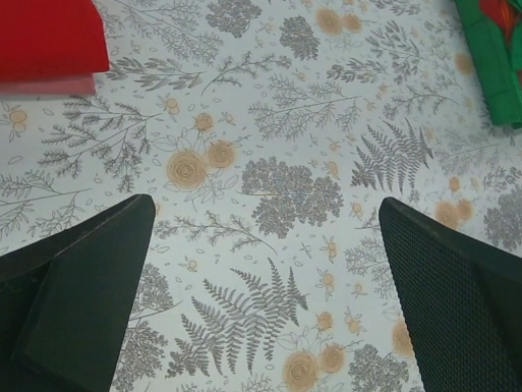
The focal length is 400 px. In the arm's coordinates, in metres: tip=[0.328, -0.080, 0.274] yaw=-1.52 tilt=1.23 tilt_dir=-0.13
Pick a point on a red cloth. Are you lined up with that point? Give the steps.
Red cloth: at (24, 21)
Spot straight below the gripper: (140, 248)
Offset right in the picture ~ -0.122 m
Offset up in the picture ~ 0.180 m
Picture right, in the arm's axes = (cos(yaw), sin(yaw)) = (cos(-1.52), sin(-1.52)) = (0.051, -0.999)
Picture up, in the arm's axes = (-sin(yaw), cos(yaw)) = (0.999, 0.051)
Move = offset right * picture right + offset up * picture up = -0.122 * (0.051, -0.999) + 0.180 * (0.999, 0.051) = (0.174, 0.131) m
Goal = tip + move = (0.328, -0.080) + (0.174, 0.131) = (0.502, 0.051) m
Length of the move = sqrt(0.174**2 + 0.131**2) = 0.218 m
Lined up (within 0.02 m)? 0.218 >= 0.02, so no
